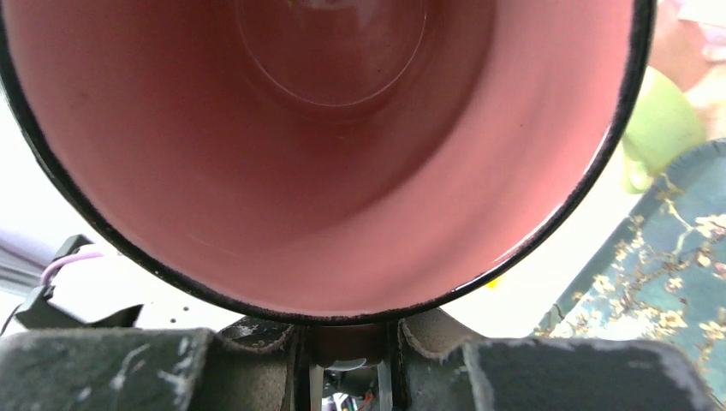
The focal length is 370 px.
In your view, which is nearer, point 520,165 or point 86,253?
point 520,165

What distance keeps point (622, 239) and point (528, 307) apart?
124 mm

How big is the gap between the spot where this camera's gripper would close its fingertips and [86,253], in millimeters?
342

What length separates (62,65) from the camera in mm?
61

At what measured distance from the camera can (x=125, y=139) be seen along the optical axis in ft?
0.242

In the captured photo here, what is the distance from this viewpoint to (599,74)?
6.4 cm

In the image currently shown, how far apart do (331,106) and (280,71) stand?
0.073 ft

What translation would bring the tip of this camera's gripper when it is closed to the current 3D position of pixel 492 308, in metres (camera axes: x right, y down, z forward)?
(0.167, 0.107, 0.317)

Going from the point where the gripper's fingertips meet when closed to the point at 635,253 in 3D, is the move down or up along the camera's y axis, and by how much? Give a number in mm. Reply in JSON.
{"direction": "down", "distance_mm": 25}

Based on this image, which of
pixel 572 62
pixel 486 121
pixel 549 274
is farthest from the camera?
pixel 549 274

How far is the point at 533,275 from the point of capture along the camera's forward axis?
0.442 m

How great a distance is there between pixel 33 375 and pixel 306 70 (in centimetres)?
12.4

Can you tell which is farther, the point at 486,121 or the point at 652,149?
the point at 652,149

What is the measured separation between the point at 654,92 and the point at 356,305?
1.257ft

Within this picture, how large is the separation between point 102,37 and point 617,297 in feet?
1.414

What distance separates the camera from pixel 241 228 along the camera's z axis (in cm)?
8.9

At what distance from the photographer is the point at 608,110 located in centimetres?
6.2

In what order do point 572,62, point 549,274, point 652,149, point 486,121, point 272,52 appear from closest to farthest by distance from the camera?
point 572,62 < point 486,121 < point 272,52 < point 652,149 < point 549,274

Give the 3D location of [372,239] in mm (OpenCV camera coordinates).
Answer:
(2, 8, 93)

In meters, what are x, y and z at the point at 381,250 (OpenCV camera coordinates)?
(0.004, 0.010, 0.089)

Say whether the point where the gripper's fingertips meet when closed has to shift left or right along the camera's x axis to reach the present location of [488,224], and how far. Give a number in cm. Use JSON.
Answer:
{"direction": "right", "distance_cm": 3.1}

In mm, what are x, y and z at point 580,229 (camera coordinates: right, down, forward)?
(250, 25, 422)

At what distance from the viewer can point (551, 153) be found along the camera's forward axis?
0.074 m

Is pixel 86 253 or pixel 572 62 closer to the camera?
pixel 572 62

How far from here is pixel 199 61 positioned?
0.338ft

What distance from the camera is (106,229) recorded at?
6.2cm

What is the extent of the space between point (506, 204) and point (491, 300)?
1.413 ft
